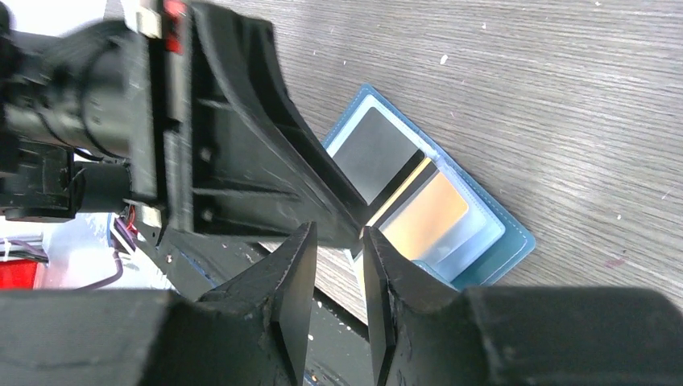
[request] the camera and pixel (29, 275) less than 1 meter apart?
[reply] Yes.
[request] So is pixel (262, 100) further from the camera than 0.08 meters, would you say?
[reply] Yes.
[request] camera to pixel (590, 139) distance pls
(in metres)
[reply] Approx. 0.179 meters.
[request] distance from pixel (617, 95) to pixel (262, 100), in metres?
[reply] Approx. 0.180 meters.
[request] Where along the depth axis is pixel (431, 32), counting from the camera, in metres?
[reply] Approx. 0.232 meters.
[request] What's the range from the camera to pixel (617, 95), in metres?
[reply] Approx. 0.174 meters.
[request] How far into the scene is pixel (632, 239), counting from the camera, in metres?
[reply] Approx. 0.168 meters.
